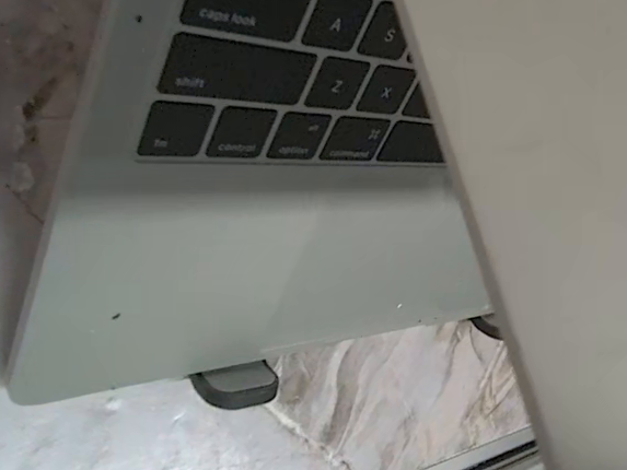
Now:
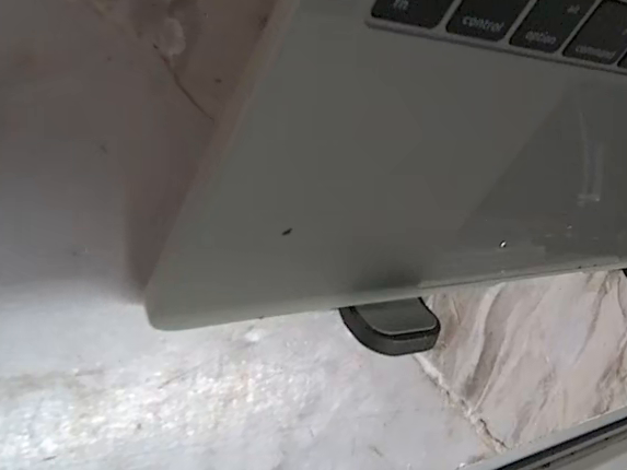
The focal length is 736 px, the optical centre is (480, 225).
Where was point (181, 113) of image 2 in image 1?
[33, 233]
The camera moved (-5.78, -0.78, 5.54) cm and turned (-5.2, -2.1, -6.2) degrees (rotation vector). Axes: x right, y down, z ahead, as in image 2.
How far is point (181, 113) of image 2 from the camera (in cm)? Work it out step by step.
Match in image 1: (33, 233)
Lens distortion: small, but non-square pixels can throw off triangulation
Depth by eye ≈ 18.4 cm
